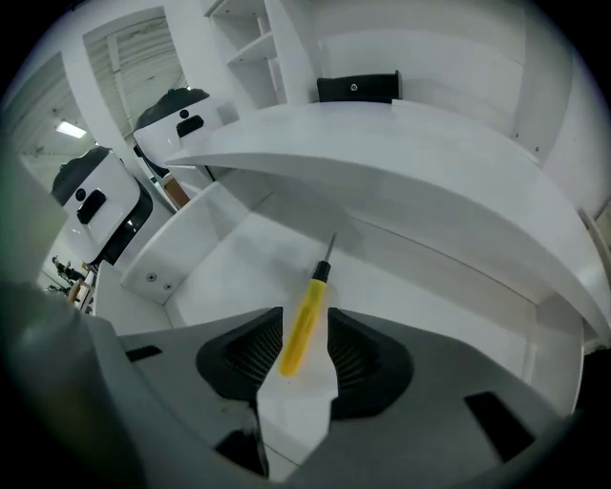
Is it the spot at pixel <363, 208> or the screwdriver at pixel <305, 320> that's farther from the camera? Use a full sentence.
Between the spot at pixel <363, 208> and the screwdriver at pixel <305, 320>, the greater distance from the camera belongs to the spot at pixel <363, 208>.

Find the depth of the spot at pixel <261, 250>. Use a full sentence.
The spot at pixel <261, 250> appears at a camera distance of 19.7 centimeters.

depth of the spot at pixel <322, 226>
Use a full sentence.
The range from the camera to the spot at pixel <322, 226> is 20.6 centimeters.

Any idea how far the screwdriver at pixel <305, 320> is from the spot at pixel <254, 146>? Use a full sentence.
As the crow flies, the screwdriver at pixel <305, 320> to the spot at pixel <254, 146> is 15.4 centimeters.

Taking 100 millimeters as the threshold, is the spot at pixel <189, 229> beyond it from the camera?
Yes

